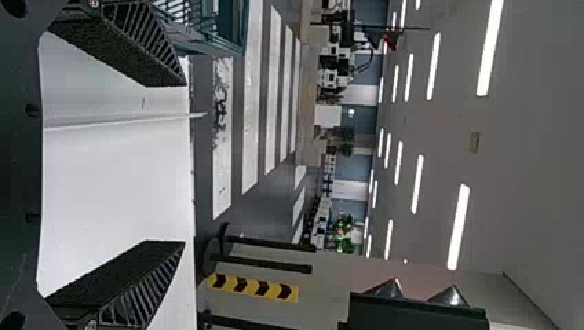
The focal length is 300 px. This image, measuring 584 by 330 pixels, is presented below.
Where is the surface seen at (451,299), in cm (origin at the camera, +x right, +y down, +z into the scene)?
(92.3, 79.0, 172.2)

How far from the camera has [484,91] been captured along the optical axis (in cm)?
356.0

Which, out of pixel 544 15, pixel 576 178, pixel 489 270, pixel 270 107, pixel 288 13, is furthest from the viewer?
pixel 288 13

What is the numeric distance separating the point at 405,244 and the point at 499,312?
15.030 feet

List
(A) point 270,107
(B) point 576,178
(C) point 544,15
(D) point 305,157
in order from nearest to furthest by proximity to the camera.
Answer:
(B) point 576,178
(C) point 544,15
(A) point 270,107
(D) point 305,157

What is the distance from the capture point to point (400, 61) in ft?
30.44

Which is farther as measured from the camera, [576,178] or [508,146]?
[508,146]

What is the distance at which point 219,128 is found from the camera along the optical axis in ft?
8.31

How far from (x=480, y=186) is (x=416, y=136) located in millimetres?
3404

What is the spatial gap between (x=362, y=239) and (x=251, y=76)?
37.680 ft

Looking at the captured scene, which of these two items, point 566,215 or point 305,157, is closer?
point 566,215

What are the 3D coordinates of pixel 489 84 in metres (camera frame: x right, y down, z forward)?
(2.330, -0.936, 3.495)

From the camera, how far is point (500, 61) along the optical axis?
10.795ft

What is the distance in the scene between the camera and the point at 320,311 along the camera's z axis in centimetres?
236.7

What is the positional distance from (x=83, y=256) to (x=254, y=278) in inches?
91.25

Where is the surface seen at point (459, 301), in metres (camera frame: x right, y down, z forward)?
(0.962, 0.798, 1.704)

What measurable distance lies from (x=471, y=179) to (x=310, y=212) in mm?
7725

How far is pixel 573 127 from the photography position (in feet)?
7.12

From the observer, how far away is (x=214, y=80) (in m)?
2.36

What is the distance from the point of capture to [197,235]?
231.4cm

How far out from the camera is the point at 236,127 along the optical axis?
291.7 centimetres

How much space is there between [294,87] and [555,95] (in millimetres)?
4016
